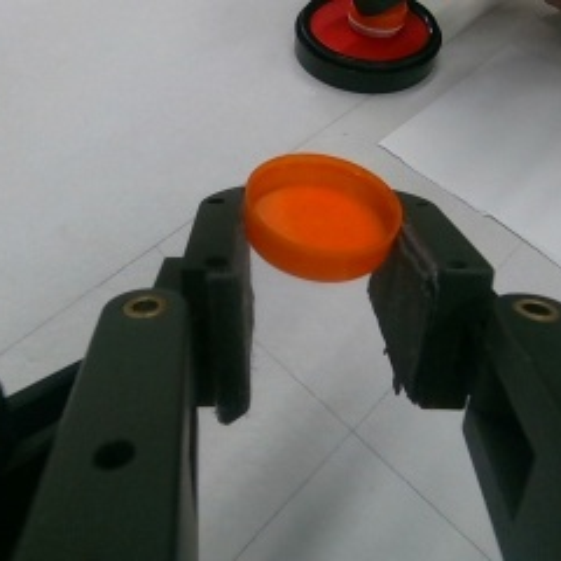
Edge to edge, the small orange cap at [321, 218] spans 32 millimeters.
